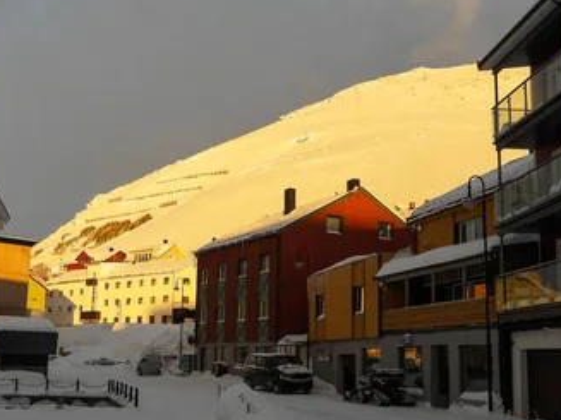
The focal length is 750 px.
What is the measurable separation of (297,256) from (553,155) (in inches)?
1014

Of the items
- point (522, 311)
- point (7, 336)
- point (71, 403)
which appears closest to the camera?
point (522, 311)

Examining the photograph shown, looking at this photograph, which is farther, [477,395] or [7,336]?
[7,336]

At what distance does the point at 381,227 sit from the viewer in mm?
52016

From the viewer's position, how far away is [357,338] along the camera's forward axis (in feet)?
124

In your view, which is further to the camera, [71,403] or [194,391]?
[194,391]

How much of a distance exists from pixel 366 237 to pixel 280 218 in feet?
21.8

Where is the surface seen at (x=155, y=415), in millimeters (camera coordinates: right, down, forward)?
(-4069, 6690, 23942)

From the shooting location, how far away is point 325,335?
137 feet

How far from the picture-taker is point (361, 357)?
37.4m

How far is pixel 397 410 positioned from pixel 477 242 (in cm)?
714

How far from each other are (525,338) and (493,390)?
8.80 ft

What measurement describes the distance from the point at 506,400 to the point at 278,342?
22.6 metres

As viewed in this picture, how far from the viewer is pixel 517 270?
25028mm

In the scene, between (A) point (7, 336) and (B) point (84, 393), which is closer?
(B) point (84, 393)

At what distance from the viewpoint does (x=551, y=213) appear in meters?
23.3

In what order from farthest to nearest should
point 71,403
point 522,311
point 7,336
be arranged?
point 7,336 > point 71,403 > point 522,311

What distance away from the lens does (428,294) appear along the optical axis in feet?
113

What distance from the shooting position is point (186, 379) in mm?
51178

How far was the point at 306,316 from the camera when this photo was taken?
4772 cm

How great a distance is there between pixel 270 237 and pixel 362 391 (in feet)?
65.8

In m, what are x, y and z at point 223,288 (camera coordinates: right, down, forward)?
(-4.15, 5.78, 54.54)

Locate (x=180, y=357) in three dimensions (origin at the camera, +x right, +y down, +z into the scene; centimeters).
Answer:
(-810, 1202, 6030)
